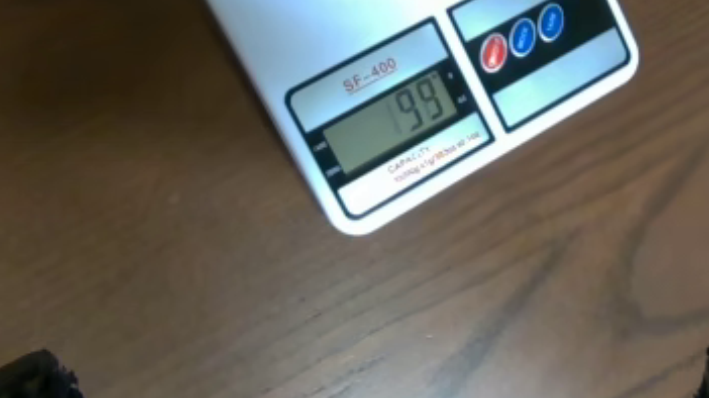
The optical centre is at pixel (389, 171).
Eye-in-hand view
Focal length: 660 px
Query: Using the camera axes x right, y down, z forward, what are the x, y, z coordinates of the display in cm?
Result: (0.9, -2.4, 25.4)
